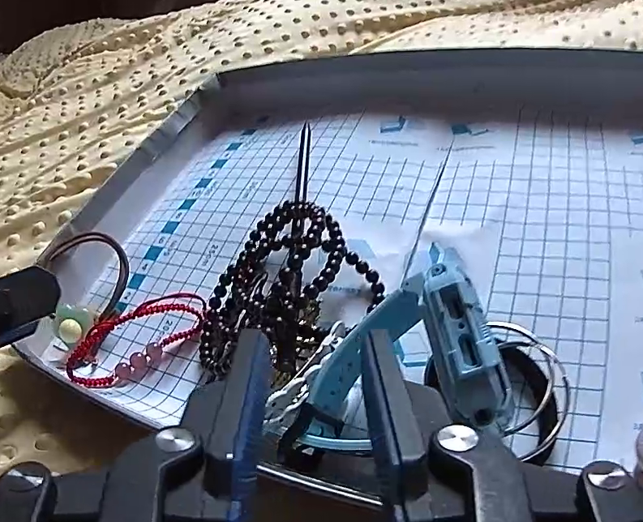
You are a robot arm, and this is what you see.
**Question:** Say the depth of the blue watch strap at (340, 368). (in cm)
**Answer:** 15.9 cm

**Question:** I'm trying to tell which is farther from the camera, the spot at (440, 184) or the spot at (597, 285).
**Answer:** the spot at (440, 184)

**Question:** The spot at (63, 469) — depth (cm)?
**Answer:** 16.9 cm

